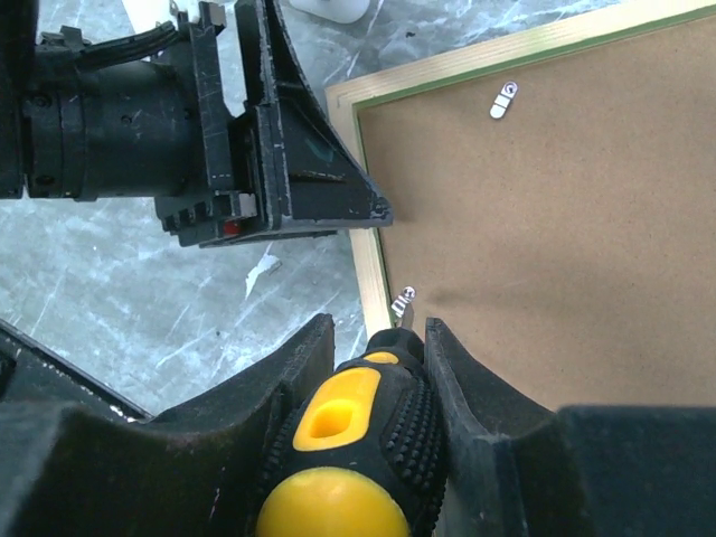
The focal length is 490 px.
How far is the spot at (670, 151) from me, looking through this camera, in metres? 0.243 m
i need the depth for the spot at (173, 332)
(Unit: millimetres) 338 mm
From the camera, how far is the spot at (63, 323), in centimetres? 36.5 cm
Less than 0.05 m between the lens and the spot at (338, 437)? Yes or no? no
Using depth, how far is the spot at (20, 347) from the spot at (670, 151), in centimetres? 44.7 cm
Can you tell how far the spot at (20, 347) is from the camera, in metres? 0.372 m
